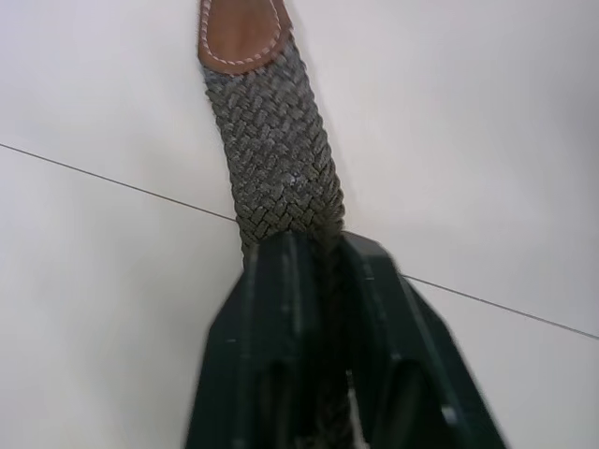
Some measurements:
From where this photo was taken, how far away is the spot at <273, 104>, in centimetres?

about 10.3 centimetres

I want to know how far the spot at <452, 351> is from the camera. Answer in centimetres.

about 6.2 centimetres

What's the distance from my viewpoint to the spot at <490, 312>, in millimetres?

about 93 millimetres

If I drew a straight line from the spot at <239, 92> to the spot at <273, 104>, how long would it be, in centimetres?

about 1.2 centimetres

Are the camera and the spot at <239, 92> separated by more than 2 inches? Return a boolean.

true

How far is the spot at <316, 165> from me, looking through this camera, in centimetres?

about 9.8 centimetres

